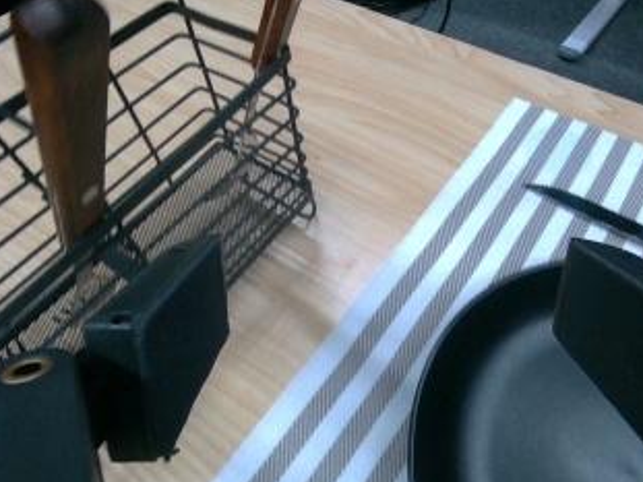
Where in the image do you see a black plate, and how far from the camera (in centimetres)? <517, 406>, 21.9 centimeters
What's the distance to the knife at pixel <637, 232> from the camera position? I need it in centimetres. ~27.1 centimeters
